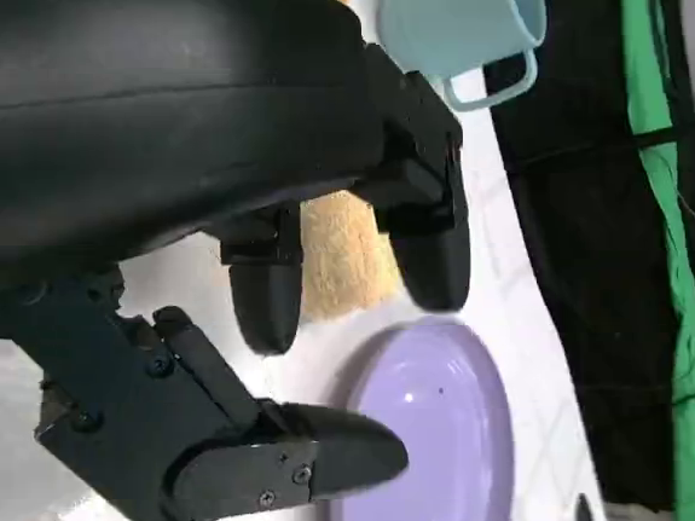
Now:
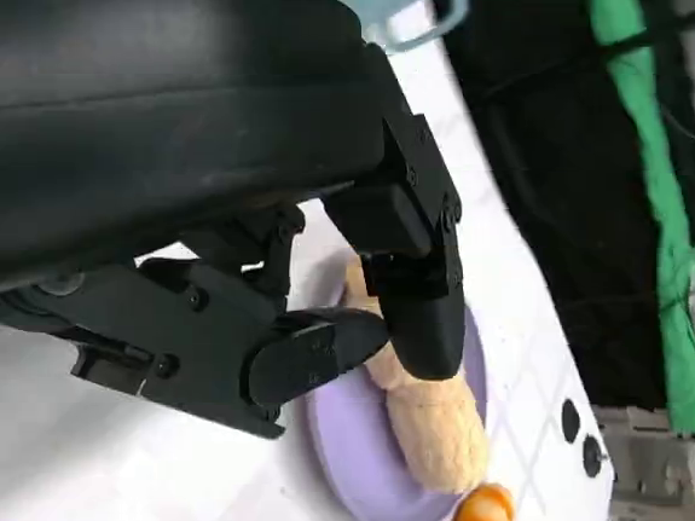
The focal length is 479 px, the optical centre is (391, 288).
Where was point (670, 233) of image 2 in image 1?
[688, 325]
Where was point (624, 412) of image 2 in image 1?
[626, 510]
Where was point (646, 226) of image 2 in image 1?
[666, 316]
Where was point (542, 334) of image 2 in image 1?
[561, 420]
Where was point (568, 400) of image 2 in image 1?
[582, 495]
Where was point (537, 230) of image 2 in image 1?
[552, 307]
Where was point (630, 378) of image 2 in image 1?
[635, 473]
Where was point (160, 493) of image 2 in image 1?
out of view
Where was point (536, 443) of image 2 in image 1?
out of view
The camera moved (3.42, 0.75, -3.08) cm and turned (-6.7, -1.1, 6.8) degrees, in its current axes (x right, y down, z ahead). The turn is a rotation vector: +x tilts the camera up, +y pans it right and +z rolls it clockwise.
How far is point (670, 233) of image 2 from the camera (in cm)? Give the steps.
Same point in image 1: (688, 325)
Lens distortion: small
Without the rotation = (688, 325) rotated by (6.7, 1.1, -6.8) degrees = (701, 233)
Parallax in x = 701 − 670 = 31 px
Pixels from centre = 701 − 391 = 310 px
Depth = (focal length × move right − pixels from centre × move ahead) / parallax = (479 × 3.42 − 310 × (-3.08)) / 31 = (1638.18 − (-954.8)) / 31 = 2592.98 / 31 = 83.6 cm
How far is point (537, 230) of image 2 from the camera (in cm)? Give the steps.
Same point in image 1: (552, 307)
Lens distortion: small
Without the rotation = (552, 307) rotated by (6.7, 1.1, -6.8) degrees = (561, 231)
Parallax in x = 561 − 537 = 24 px
Pixels from centre = 561 − 391 = 170 px
Depth = (focal length × move right − pixels from centre × move ahead) / parallax = (479 × 3.42 − 170 × (-3.08)) / 24 = (1638.18 − (-523.6)) / 24 = 2161.78 / 24 = 90.1 cm
